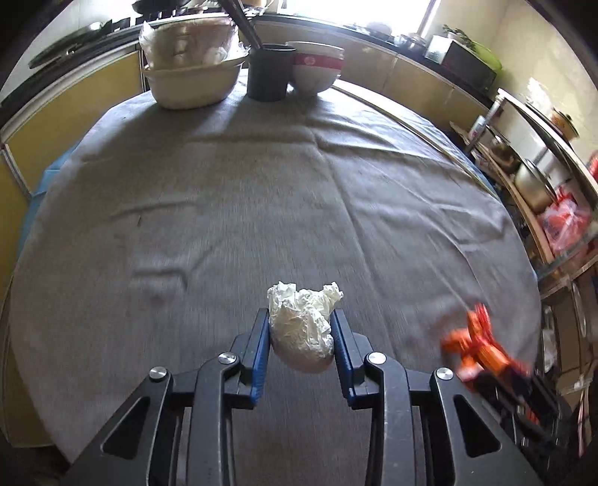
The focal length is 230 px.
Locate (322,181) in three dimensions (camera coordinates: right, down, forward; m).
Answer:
(0.027, -0.082, 0.240)

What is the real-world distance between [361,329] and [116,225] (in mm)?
236

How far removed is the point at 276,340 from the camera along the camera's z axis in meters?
0.105

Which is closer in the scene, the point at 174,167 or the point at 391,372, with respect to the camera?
the point at 391,372

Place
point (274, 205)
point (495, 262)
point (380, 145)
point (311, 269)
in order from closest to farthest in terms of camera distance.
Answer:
point (311, 269) → point (274, 205) → point (495, 262) → point (380, 145)

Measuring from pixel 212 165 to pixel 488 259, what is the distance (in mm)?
379

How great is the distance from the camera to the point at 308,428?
12.3cm

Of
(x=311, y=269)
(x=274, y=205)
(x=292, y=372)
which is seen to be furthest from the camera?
(x=274, y=205)

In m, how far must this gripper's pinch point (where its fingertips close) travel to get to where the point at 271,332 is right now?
0.027

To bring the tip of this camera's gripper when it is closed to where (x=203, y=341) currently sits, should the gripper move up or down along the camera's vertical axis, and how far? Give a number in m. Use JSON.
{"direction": "down", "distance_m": 0.023}

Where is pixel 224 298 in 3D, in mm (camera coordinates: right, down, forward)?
(-53, 30, 158)

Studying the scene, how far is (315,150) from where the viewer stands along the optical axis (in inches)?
10.60

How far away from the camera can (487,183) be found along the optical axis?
384 millimetres

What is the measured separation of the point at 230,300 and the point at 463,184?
43.0 centimetres

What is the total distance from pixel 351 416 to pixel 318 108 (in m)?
0.432

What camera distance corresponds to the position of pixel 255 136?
0.863ft

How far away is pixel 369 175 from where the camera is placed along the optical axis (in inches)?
10.44

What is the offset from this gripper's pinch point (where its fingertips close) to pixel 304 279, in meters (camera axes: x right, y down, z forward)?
(0.005, -0.017, 0.048)

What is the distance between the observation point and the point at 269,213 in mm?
204

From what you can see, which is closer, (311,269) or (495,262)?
(311,269)

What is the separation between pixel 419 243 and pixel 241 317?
19.4 centimetres

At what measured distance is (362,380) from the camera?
73 mm

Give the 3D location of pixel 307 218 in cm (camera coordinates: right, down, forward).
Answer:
(0.8, -3.5, 21.0)

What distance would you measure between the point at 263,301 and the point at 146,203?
15.0 centimetres

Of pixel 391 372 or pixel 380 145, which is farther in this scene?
pixel 380 145

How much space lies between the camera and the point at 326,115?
1.093 feet

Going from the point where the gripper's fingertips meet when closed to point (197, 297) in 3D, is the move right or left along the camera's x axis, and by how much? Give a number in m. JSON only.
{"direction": "left", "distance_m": 0.073}
